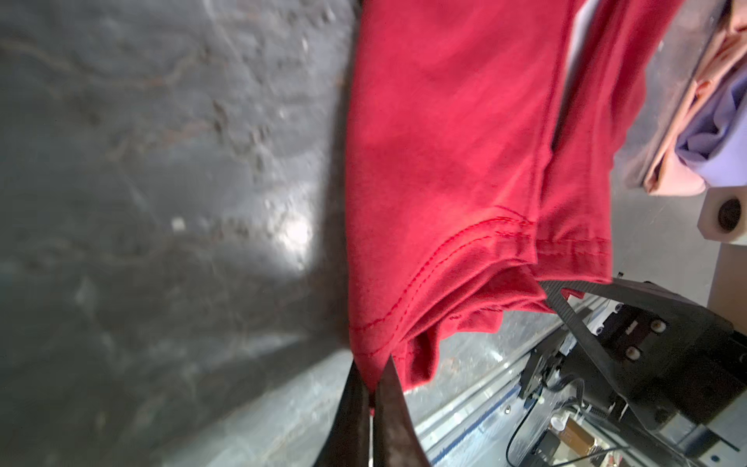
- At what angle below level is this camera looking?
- Roughly 47 deg
